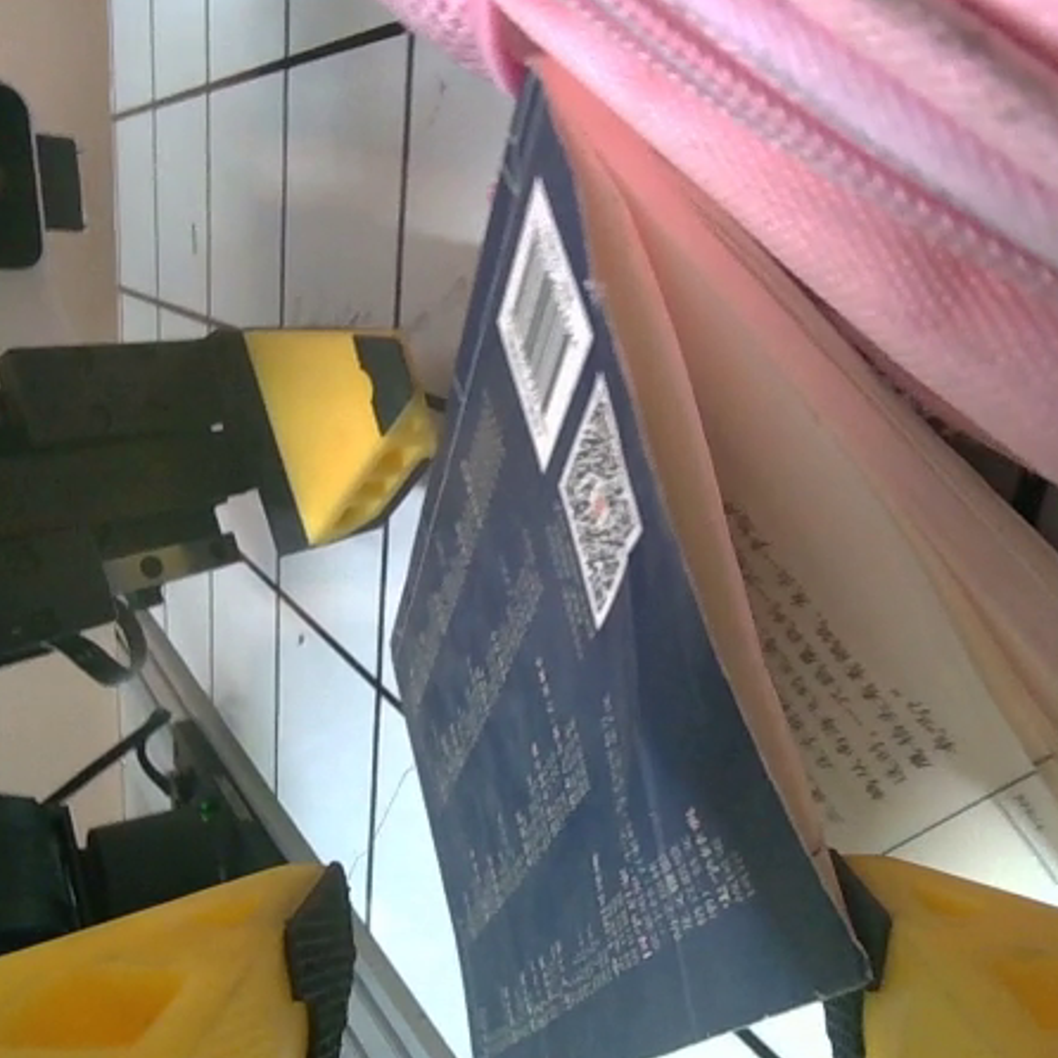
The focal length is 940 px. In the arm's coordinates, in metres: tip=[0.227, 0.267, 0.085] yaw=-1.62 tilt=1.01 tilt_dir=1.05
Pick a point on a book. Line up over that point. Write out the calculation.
Book: at (729, 634)
Spot straight below the gripper: (712, 867)
Error right in the picture ≈ -0.001 m
Error up in the picture ≈ 0.026 m
Picture right, in the arm's axes = (cos(yaw), sin(yaw)) = (cos(-1.62), sin(-1.62)) = (-0.049, -0.999)
Picture up, in the arm's axes = (-sin(yaw), cos(yaw)) = (0.999, -0.049)
Move = error right × picture right + error up × picture up = -0.001 × (-0.049, -0.999) + 0.026 × (0.999, -0.049) = (0.026, 0.000) m
Goal = tip + move = (0.227, 0.267) + (0.026, 0.000) = (0.253, 0.267) m
Distance to move = √(0.026² + 0.000²) = 0.026 m
Already lined up (within 0.02 m)? 0.026 ≥ 0.02, so no
